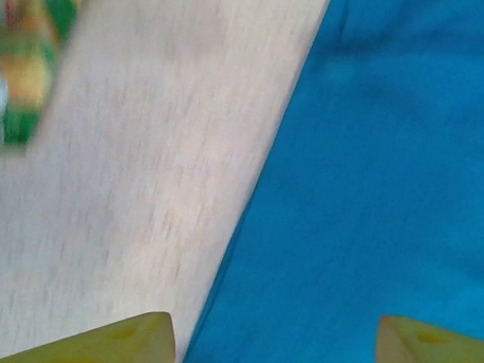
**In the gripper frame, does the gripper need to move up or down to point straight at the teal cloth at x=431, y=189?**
Down

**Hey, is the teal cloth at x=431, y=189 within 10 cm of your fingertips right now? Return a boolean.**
False

